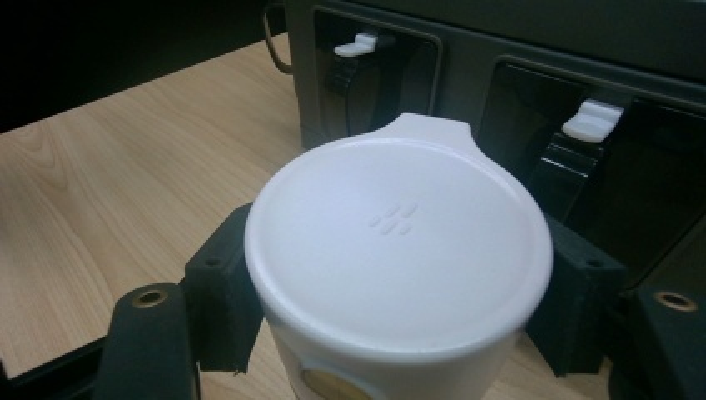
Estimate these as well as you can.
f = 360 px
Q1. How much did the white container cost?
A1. Can't tell from the photo.

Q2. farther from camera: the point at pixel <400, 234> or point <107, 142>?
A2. point <107, 142>

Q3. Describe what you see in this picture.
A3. A round white container with a lid sits between two dark gripper fingers, with light wood-grain below and a dark unit with white tabs behind it.

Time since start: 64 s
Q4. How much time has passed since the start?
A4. 64 seconds have passed since the start.

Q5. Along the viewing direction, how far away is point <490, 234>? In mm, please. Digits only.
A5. 74

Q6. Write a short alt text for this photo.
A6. A robot gripper holds a white lidded container above a wooden surface, near a dark unit with white levers.

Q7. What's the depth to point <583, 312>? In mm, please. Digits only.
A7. 70

